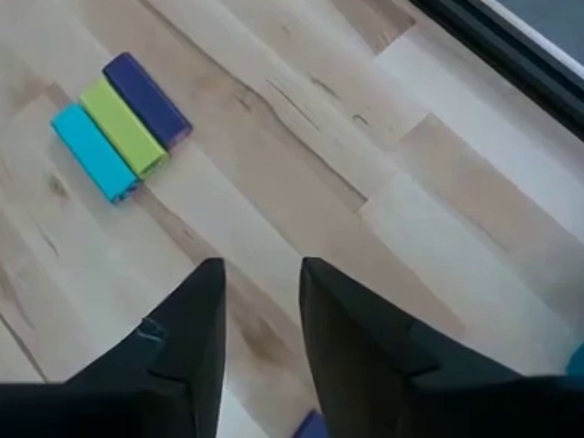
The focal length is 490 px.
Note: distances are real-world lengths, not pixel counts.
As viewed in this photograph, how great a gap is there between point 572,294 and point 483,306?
0.171ft

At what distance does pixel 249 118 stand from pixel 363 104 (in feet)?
0.258

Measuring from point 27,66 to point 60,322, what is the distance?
0.637ft

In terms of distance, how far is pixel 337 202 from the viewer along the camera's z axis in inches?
12.85

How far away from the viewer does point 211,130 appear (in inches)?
13.20

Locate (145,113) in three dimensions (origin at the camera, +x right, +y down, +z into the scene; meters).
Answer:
(-0.101, -0.072, 0.323)

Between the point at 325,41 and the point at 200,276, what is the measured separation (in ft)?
0.969

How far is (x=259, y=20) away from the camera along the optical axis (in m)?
0.354

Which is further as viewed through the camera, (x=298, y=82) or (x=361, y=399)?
(x=298, y=82)

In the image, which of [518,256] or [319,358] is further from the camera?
[518,256]

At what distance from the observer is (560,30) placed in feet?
4.259

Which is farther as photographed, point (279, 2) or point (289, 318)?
point (279, 2)

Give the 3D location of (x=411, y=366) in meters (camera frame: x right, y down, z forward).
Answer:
(0.015, 0.019, 0.065)

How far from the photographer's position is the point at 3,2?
0.356 m

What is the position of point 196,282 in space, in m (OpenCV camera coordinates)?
(-0.018, 0.012, 0.090)

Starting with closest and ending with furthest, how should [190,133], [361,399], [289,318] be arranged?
[361,399], [289,318], [190,133]

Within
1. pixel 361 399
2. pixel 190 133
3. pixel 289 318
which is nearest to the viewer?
pixel 361 399

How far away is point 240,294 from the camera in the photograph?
12.28 inches

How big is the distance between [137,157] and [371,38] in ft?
0.604

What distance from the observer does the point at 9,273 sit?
0.311 meters

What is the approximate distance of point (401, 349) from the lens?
0.069 m

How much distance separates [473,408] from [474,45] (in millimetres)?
343

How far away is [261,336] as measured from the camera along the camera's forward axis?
0.307 metres
